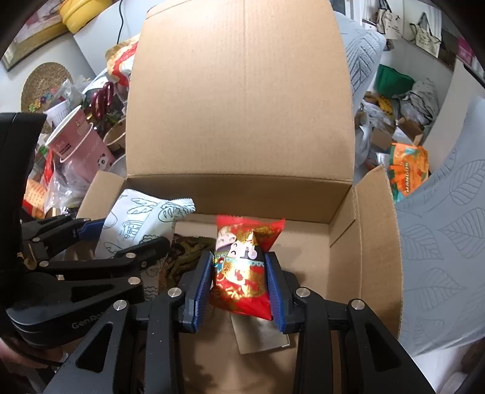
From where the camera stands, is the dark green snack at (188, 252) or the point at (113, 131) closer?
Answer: The dark green snack at (188, 252).
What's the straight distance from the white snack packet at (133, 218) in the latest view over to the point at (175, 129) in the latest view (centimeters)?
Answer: About 8.8 centimeters.
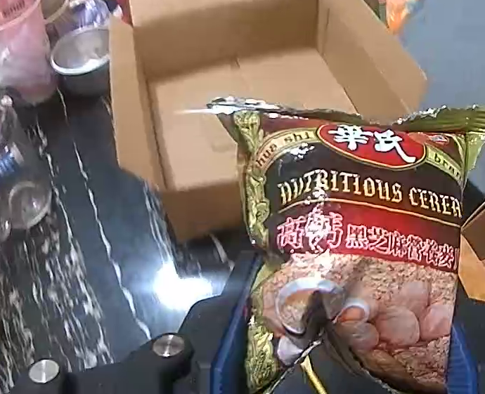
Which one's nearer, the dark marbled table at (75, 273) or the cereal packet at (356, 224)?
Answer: The cereal packet.
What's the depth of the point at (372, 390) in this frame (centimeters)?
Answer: About 32.0 centimeters.
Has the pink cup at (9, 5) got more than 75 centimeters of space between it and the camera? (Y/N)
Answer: N.
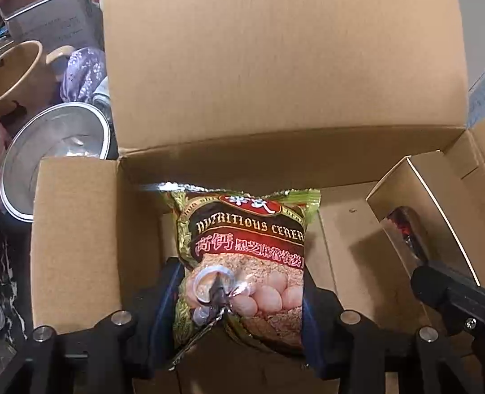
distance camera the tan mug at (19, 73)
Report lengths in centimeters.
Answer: About 18.2 centimeters.
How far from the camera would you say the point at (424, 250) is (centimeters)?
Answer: About 10.0 centimeters.
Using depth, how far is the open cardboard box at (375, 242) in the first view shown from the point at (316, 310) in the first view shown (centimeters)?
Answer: About 6.6 centimeters.
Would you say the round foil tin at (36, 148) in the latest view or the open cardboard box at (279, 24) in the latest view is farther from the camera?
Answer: The round foil tin.
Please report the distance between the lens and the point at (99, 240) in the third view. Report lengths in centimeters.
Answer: About 9.5 centimeters.
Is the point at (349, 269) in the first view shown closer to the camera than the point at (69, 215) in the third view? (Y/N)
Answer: N.
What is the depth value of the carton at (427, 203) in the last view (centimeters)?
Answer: About 9.9 centimeters.
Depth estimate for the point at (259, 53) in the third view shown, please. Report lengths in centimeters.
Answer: About 11.2 centimeters.
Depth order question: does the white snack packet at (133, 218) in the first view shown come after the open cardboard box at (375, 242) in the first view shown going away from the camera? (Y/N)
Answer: Y.
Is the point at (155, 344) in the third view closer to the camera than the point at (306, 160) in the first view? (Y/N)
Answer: Y.
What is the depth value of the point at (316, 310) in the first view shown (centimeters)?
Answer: About 6.0 centimeters.
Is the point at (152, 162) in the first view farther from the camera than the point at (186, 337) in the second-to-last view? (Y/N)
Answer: Y.
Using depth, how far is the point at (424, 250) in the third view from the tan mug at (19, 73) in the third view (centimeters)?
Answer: About 33.9 centimeters.
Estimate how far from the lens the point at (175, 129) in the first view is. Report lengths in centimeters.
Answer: About 15.5 centimeters.
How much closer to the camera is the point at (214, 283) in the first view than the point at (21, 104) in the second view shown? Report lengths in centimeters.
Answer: 42.5 centimeters.
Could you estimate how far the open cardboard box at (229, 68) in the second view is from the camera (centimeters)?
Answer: About 52.5 centimeters.
